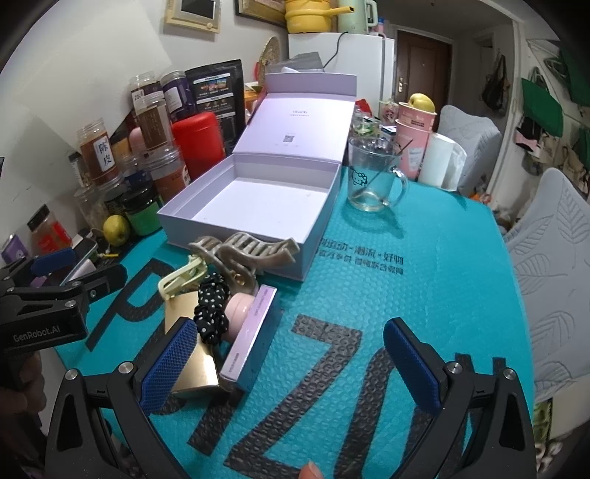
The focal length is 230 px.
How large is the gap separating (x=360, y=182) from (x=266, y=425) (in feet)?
1.103

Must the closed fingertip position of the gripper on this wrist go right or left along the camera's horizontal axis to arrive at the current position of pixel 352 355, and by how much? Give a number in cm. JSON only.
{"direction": "right", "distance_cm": 5.8}

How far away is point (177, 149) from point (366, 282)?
37.6cm

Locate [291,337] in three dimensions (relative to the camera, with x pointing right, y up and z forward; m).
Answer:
(0.000, -0.086, 0.214)

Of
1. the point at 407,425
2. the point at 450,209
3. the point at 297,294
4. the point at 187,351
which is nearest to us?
the point at 187,351

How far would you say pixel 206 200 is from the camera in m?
0.385

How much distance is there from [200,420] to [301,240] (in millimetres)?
251

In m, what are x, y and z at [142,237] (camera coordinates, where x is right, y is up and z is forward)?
(-0.262, 0.024, 0.340)

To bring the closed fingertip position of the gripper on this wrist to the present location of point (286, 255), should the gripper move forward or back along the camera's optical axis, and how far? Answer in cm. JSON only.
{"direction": "forward", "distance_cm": 7.4}

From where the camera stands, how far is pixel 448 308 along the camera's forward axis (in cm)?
22.0

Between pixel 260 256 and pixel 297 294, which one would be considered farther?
pixel 297 294

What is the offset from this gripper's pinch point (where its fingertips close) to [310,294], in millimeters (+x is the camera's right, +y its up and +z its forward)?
(21, -12, 121)

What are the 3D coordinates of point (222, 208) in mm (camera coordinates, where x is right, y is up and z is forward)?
(-119, 74, 377)

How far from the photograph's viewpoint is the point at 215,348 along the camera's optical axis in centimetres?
18.4

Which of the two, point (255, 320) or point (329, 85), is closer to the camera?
point (255, 320)

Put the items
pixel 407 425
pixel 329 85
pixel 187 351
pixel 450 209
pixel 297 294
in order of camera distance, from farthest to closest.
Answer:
pixel 329 85
pixel 450 209
pixel 297 294
pixel 407 425
pixel 187 351

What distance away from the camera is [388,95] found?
0.807 metres

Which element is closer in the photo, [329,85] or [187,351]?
[187,351]

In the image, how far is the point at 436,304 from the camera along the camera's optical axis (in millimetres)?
227

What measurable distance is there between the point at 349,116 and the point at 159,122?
1.209 ft

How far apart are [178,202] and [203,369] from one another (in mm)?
261

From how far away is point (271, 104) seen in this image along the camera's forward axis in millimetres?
456

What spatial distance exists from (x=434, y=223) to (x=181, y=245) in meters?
0.412

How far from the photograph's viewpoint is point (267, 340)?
0.196m

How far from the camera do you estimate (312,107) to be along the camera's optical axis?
0.427 metres

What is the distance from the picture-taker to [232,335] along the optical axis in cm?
18.0

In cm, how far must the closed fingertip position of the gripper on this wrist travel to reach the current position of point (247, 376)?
7.8
